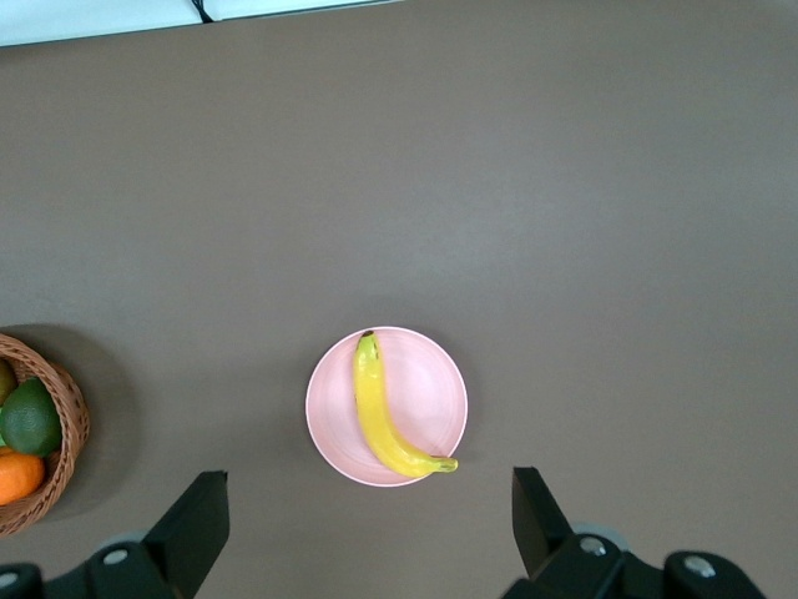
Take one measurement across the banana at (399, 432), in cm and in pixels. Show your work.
Actual size: about 16.1 cm
Opposite edges: (353, 360), (426, 475)
Size in the image = sqrt((426 - 353)^2 + (475 - 360)^2) = 136 px
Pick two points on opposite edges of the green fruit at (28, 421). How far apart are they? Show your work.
Actual size: about 7.7 cm
Opposite edges: (11, 394), (49, 452)
Size in the image = sqrt((49 - 11)^2 + (452 - 394)^2) = 69 px
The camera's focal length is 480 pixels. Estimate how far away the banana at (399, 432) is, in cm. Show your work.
Distance from the camera = focal length * actual size / size in the image = 480 * 16.1 / 136 = 56.8 cm
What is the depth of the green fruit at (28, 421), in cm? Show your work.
Distance from the camera = focal length * actual size / size in the image = 480 * 7.7 / 69 = 53.6 cm
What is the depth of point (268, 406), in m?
0.611
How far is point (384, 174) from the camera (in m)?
0.603
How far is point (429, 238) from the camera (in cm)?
60.5
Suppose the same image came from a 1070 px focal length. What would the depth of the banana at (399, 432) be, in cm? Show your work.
Distance from the camera = focal length * actual size / size in the image = 1070 * 16.1 / 136 = 126.7 cm
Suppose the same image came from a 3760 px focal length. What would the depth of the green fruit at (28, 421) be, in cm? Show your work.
Distance from the camera = focal length * actual size / size in the image = 3760 * 7.7 / 69 = 419.6 cm
